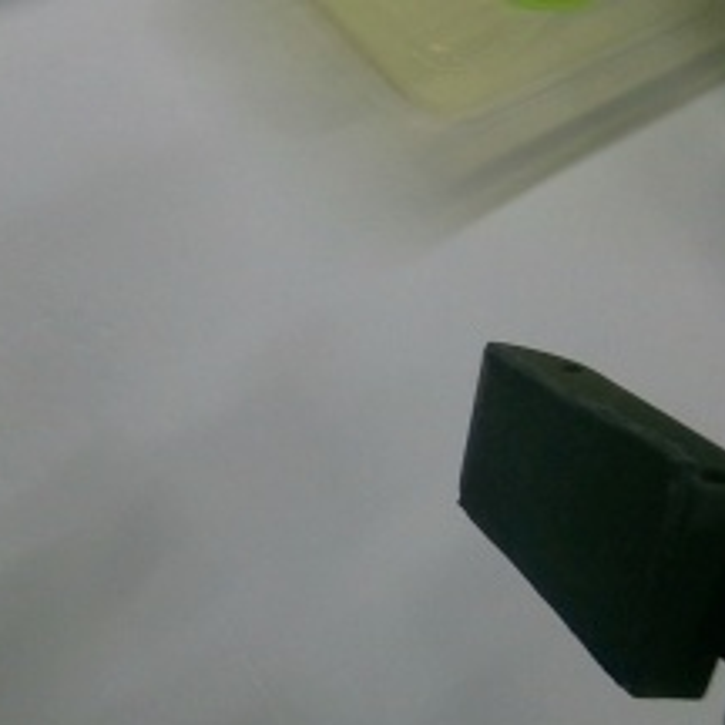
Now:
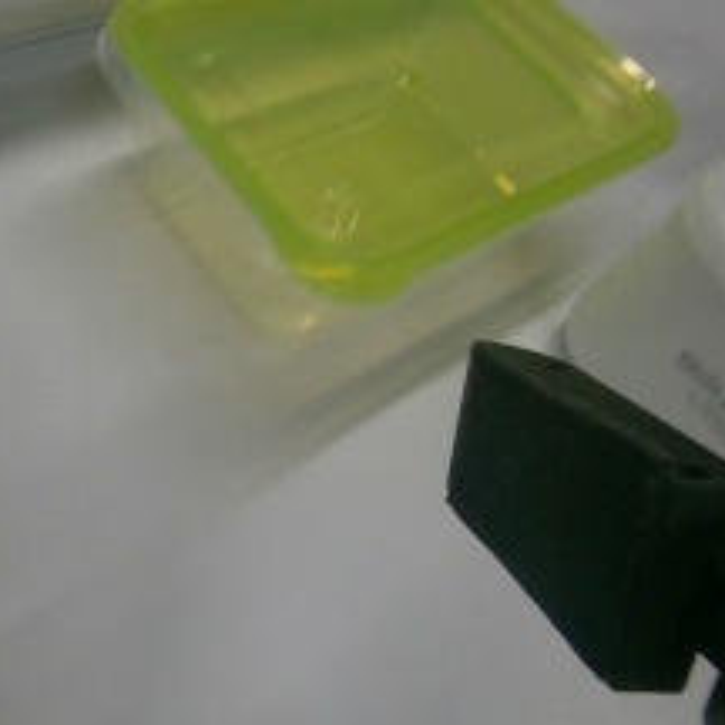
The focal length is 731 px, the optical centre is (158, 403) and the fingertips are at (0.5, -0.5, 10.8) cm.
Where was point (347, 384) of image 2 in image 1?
[514, 151]
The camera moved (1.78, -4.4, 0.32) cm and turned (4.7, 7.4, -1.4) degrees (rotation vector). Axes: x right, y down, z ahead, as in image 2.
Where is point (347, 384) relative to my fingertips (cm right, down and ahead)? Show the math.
Same point in image 1: (514, 151)
Lens distortion: small
With the camera's turn undone = (514, 151) rotated by (-4.7, -7.4, 1.4) degrees = (402, 234)
Shift in y = 234 - 384 = -150 px
Pixels from centre = 234 - 403 = -169 px
Depth = (focal length × move down - pixels from centre × move ahead) / shift = (731 × (-4.4) - (-169) × 0.32) / (-150) = (-3216.4 - (-54.08)) / (-150) = -3162.32 / (-150) = 21.1 cm
Right of the camera = (x - centre x) × depth / focal length = (347 - 158) × 21.1 / 731 = 5.5 cm
Down from the camera = (y - centre y) × depth / focal length = (384 - 403) × 21.1 / 731 = -0.5 cm
From the fingertips = (right, down, depth) - fingertips = (5.5, -0.5, 21.1) - (0.5, -0.5, 10.8) = (5.0, 0.0, 10.3) cm
Between the fingers? no
